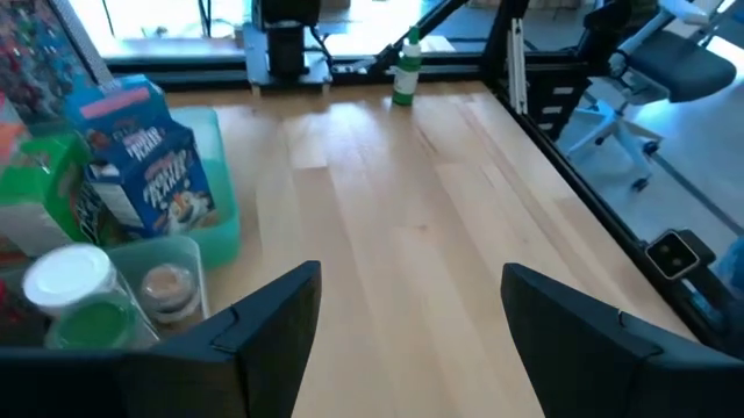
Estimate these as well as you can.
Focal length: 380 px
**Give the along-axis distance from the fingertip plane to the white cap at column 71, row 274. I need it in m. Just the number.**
0.108

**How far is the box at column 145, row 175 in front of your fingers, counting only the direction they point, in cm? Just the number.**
18.8

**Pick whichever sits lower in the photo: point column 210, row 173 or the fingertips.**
the fingertips

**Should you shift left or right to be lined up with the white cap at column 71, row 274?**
left

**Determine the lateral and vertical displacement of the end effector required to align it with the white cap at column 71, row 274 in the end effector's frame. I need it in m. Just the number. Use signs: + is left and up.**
(0.201, -0.061)

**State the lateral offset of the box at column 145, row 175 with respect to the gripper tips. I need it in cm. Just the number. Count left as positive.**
19.1

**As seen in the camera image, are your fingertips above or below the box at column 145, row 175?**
below

